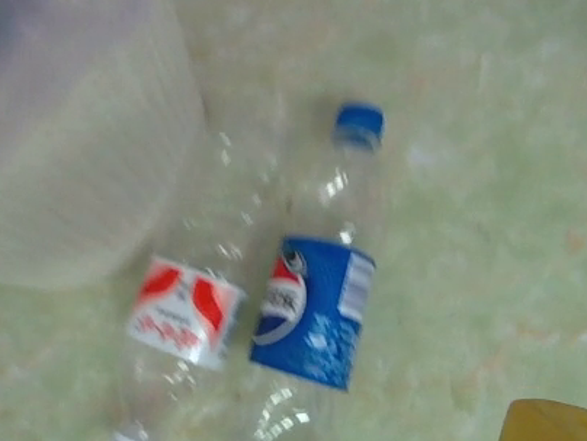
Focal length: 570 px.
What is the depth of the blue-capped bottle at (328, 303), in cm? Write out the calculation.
True span ≈ 5.5 cm
Edge pixels: (266, 291), (363, 310)
Apparent span = sqrt((363 - 266)^2 + (310 - 291)^2) = 99 px
Distance from the camera = focal length * true span / apparent span = 570 * 5.5 / 99 = 31.7 cm
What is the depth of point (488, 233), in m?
0.363
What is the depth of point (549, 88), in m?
0.382
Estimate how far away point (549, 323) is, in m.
0.342
